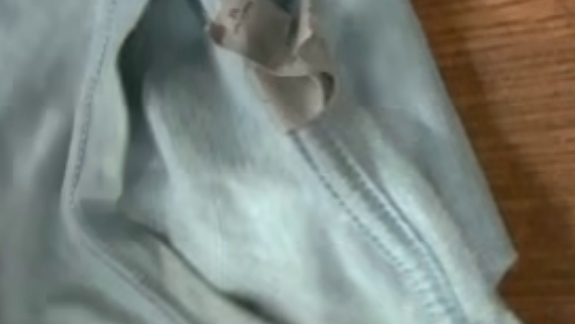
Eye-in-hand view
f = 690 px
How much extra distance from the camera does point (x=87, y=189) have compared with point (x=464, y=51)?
50 mm more distance.

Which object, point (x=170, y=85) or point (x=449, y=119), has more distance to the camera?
I think point (x=170, y=85).

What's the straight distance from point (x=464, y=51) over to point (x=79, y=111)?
I get 118 mm.

